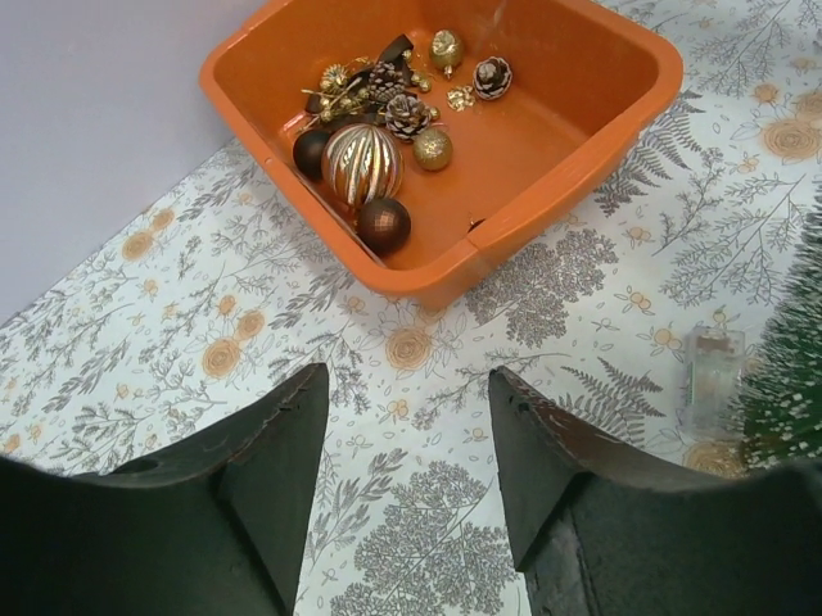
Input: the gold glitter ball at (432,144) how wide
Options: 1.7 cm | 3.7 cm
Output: 3.7 cm
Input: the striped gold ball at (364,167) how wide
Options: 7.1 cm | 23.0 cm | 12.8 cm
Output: 7.1 cm
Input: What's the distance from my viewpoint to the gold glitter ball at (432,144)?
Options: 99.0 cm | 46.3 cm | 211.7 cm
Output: 46.3 cm
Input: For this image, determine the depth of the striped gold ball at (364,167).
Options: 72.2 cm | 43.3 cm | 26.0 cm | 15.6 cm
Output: 43.3 cm
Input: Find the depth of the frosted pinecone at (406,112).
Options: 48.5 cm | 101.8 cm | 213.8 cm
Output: 48.5 cm
